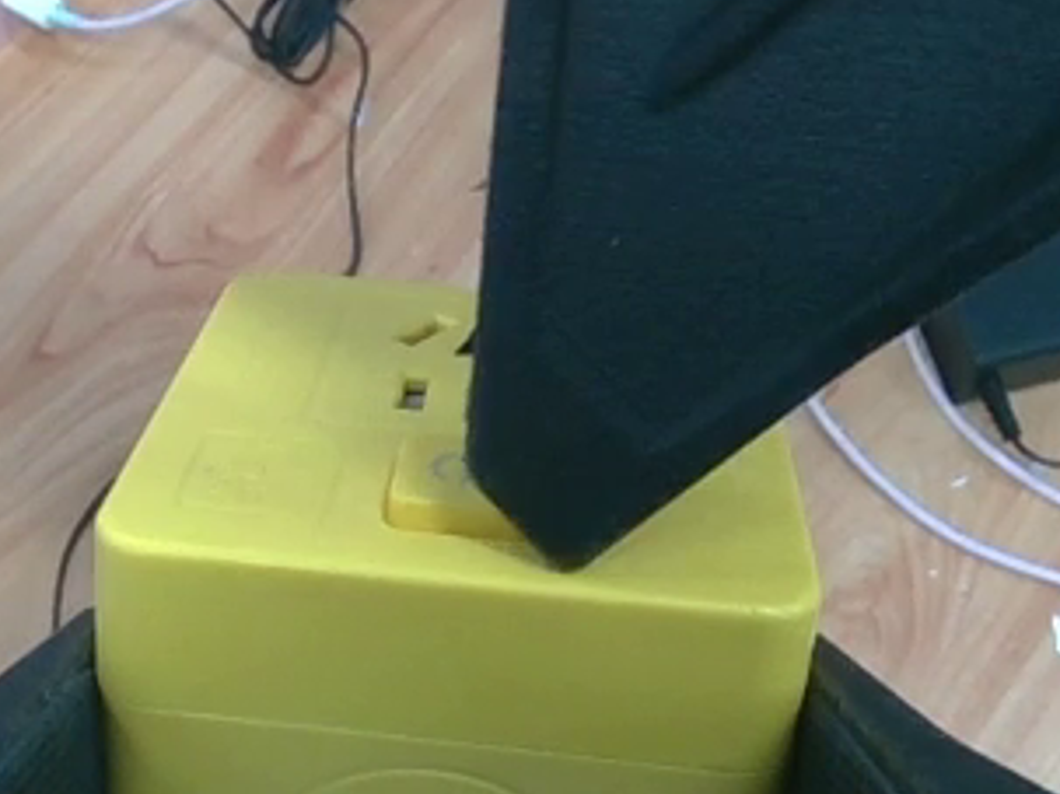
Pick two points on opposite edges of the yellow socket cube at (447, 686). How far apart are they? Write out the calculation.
Actual size ~ 5.6 cm
Edge pixels: (96, 646), (792, 726)
Size in the image = sqrt((792 - 96)**2 + (726 - 646)**2) = 701 px
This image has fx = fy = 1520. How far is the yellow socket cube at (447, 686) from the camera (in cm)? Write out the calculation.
Distance = focal length * actual size / size in the image = 1520 * 5.6 / 701 = 12.1 cm
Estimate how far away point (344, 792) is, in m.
0.125
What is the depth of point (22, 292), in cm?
41.2
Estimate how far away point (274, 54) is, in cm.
42.9
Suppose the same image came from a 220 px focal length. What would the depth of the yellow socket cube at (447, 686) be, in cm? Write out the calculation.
Distance = focal length * actual size / size in the image = 220 * 5.6 / 701 = 1.8 cm
